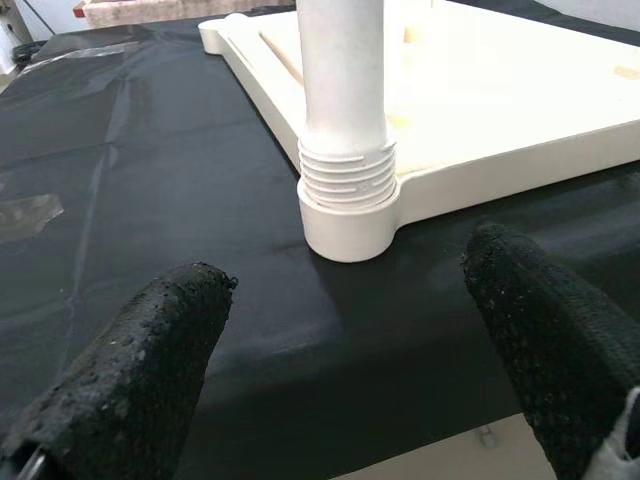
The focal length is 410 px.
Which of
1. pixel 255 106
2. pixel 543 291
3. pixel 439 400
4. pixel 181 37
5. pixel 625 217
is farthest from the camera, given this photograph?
pixel 181 37

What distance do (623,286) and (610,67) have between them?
9.59 inches

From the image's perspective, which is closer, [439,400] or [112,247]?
[439,400]

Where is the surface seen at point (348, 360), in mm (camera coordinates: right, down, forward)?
(10, 54, 181)

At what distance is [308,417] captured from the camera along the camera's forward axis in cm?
18.5

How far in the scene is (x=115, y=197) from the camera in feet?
0.93

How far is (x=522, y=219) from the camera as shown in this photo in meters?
0.24

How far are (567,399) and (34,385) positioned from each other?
0.20 meters

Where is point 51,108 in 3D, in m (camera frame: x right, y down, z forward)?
(-0.294, -0.141, 0.431)

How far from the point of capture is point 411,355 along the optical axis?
0.611 ft

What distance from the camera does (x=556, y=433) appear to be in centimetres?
6.7

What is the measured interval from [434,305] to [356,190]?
67 millimetres

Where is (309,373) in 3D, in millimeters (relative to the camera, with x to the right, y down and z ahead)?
(-7, 59, 178)

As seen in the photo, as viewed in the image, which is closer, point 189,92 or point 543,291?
point 543,291

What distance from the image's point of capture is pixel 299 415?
7.20 inches

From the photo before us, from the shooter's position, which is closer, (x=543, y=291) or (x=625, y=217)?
(x=543, y=291)

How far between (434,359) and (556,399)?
0.417 ft

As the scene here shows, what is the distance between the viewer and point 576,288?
0.07 meters

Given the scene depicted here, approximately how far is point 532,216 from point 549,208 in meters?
0.01

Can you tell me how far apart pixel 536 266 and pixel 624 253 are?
18.4cm

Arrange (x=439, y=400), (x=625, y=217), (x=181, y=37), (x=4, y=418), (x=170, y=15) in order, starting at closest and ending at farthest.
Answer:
(x=4, y=418)
(x=439, y=400)
(x=625, y=217)
(x=181, y=37)
(x=170, y=15)

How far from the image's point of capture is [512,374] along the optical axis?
8.1 cm

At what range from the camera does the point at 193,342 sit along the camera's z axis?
0.08 m
